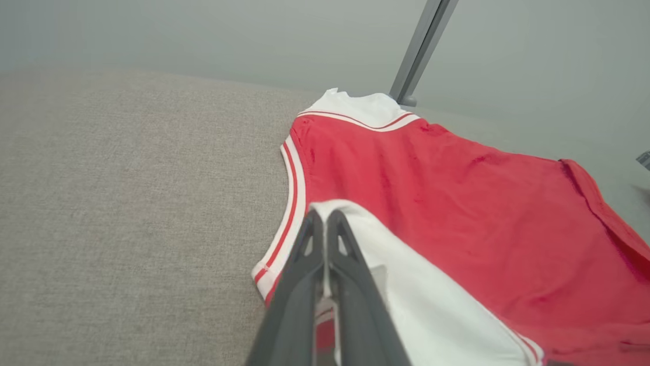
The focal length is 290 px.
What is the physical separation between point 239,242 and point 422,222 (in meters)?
0.164

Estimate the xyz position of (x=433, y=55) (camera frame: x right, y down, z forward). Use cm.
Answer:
(26.1, -30.8, 68.6)

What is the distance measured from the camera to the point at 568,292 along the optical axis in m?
0.241

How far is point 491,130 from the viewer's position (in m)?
0.448

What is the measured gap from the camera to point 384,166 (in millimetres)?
300

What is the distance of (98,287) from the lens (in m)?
0.176

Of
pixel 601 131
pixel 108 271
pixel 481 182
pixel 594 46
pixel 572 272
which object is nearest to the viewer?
pixel 108 271

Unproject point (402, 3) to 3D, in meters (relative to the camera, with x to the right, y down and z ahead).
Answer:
(0.162, -0.374, 0.596)

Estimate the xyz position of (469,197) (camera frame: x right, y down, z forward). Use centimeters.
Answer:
(15.4, 1.6, 29.7)

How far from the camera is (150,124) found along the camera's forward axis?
294mm

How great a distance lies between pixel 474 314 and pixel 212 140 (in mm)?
267

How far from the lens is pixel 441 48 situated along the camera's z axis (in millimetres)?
675

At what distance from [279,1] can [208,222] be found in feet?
1.736

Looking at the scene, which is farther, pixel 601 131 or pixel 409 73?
pixel 601 131

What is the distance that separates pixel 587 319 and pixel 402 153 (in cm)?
23.0

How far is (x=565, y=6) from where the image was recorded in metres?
0.614

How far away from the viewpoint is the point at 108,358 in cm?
15.3

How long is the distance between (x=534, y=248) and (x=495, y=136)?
22.4 cm

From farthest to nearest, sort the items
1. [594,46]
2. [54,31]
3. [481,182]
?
[594,46], [54,31], [481,182]

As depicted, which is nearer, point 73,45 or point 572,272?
point 572,272

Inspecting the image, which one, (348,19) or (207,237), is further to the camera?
(348,19)

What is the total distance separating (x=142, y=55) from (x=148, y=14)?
0.090 metres

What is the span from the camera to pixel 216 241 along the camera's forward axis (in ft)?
0.695
